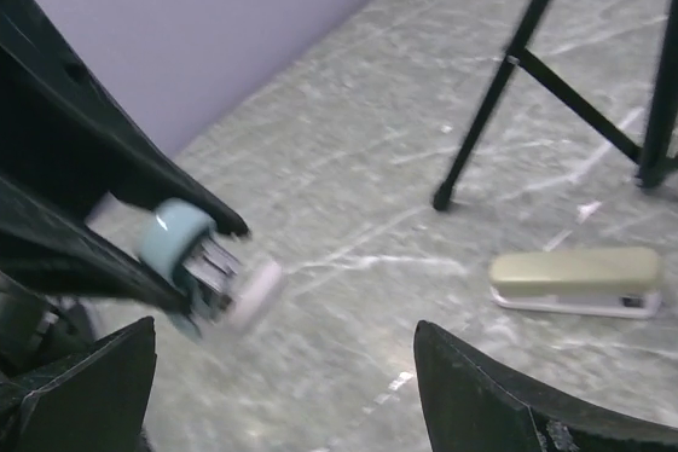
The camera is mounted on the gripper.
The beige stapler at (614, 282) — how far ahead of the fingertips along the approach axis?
109 mm.
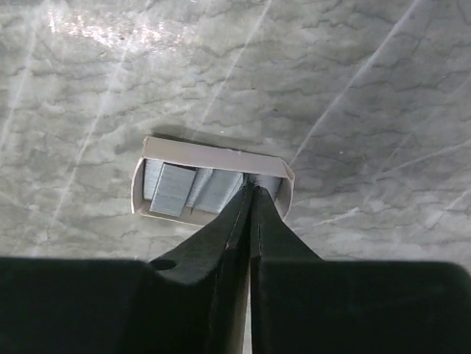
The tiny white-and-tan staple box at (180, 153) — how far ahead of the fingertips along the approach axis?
10 mm.
